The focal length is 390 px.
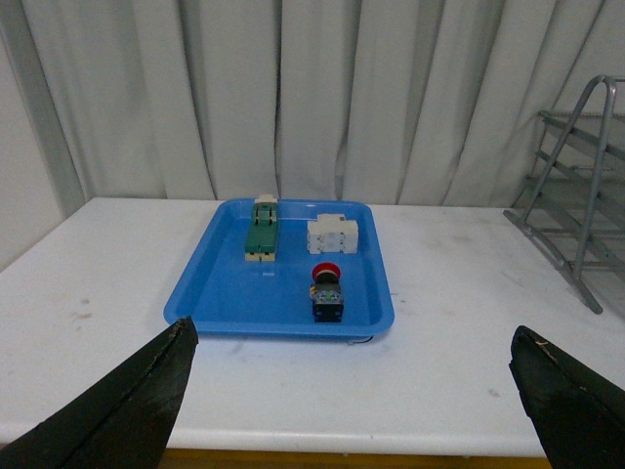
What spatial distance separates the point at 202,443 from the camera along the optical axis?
0.351m

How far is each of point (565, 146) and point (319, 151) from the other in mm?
422

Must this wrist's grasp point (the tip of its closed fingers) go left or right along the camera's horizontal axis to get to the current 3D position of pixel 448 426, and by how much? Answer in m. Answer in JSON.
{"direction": "right", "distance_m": 0.119}

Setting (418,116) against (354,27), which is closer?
(354,27)

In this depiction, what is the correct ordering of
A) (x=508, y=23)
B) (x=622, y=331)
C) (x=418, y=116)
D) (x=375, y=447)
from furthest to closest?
(x=418, y=116)
(x=508, y=23)
(x=622, y=331)
(x=375, y=447)

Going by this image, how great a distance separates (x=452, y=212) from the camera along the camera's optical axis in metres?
0.744

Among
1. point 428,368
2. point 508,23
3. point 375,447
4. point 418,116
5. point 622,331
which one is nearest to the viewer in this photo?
point 375,447

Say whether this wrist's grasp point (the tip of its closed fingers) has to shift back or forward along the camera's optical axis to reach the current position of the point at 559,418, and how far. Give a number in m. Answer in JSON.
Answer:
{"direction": "back", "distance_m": 0.020}

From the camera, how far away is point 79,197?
0.732 meters

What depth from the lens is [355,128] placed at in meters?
0.644

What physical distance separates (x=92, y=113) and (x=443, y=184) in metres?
0.631

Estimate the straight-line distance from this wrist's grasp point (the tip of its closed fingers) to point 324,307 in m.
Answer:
0.359

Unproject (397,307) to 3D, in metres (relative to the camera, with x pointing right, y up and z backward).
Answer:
(0.111, -0.087, -0.506)

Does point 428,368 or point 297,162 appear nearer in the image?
point 428,368

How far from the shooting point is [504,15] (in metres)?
0.557

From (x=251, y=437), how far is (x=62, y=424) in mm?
324

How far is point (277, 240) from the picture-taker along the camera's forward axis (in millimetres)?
624

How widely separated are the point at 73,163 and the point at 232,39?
14.75 inches

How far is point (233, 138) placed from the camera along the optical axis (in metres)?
0.666

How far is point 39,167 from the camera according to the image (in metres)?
0.631

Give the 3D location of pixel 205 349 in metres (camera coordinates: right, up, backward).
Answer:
(-0.120, -0.123, -0.438)

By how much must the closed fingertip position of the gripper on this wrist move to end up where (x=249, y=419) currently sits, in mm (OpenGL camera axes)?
(-68, -147, -263)

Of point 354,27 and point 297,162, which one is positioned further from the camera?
point 297,162

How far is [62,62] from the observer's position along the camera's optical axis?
1.975 feet

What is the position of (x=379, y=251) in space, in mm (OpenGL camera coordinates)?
(97, -16, -563)

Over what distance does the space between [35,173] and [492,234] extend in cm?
76.7

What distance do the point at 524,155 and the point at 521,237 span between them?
0.147 metres
